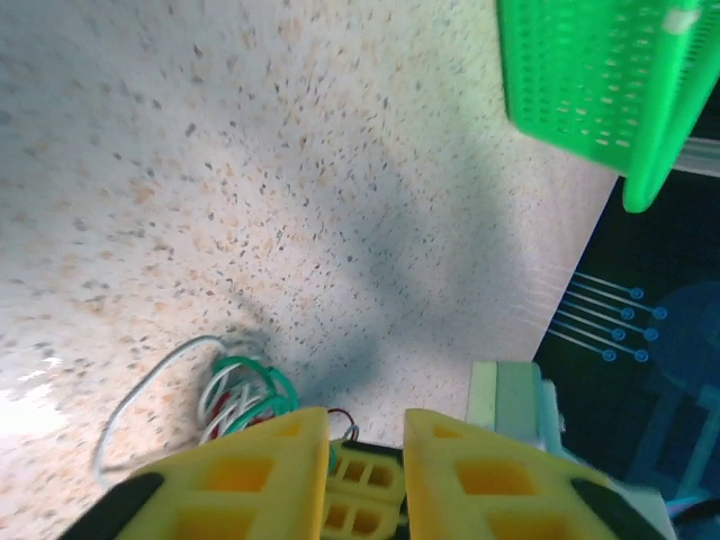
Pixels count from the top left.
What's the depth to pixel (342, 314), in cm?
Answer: 22.8 centimetres.
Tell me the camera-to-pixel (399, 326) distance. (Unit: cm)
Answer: 28.4 centimetres.
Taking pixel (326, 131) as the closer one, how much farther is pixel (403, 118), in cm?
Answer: 3.6 centimetres.
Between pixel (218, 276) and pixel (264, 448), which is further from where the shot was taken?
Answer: Pixel (218, 276).
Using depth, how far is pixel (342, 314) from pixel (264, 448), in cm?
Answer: 15.6 centimetres.
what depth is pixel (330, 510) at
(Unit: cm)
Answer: 17.0 centimetres.
